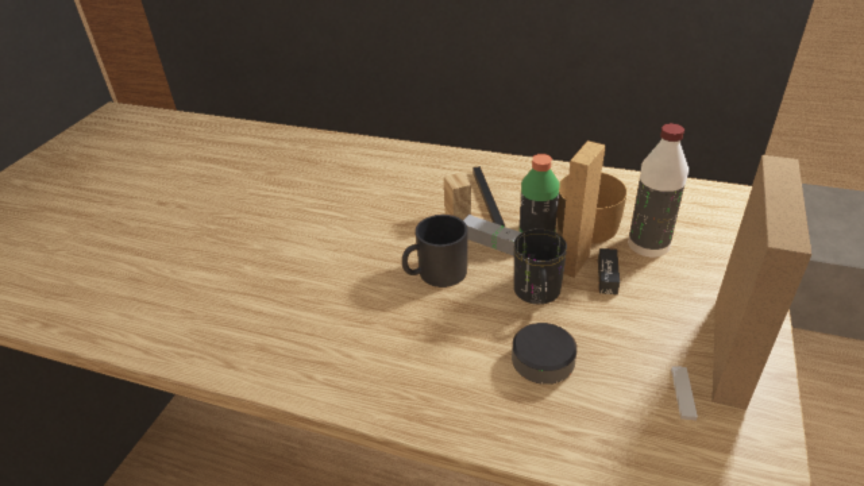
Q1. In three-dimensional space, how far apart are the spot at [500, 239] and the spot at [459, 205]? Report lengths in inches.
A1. 3.8

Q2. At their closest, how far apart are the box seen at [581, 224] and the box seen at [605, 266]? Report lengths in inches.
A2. 0.6

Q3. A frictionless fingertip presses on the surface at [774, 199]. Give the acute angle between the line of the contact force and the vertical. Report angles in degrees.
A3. 0

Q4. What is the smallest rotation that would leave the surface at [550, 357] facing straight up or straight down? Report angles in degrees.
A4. 0

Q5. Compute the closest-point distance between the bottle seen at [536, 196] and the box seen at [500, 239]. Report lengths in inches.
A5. 0.6

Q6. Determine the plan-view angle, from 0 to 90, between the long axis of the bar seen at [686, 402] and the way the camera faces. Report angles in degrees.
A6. 10

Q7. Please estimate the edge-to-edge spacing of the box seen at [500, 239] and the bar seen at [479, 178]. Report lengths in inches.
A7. 0.4

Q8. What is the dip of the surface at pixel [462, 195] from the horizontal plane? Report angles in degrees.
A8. 89

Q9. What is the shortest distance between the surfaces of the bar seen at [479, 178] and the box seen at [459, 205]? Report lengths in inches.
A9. 1.4

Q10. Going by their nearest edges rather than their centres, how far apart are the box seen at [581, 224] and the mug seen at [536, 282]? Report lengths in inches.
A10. 0.5

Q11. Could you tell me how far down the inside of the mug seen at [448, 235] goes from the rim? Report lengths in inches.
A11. 3.0

